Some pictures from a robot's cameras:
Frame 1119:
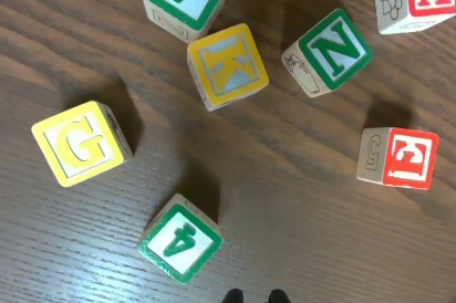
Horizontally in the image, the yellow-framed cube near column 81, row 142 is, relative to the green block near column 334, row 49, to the left.
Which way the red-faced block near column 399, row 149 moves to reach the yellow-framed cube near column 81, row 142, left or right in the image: left.
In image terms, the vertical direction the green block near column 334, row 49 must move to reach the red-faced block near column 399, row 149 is down.
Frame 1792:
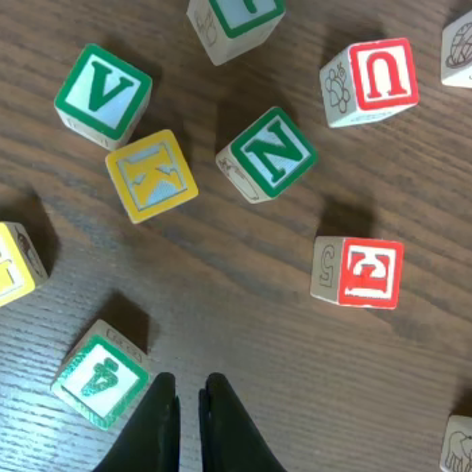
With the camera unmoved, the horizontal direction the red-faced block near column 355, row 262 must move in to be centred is left.
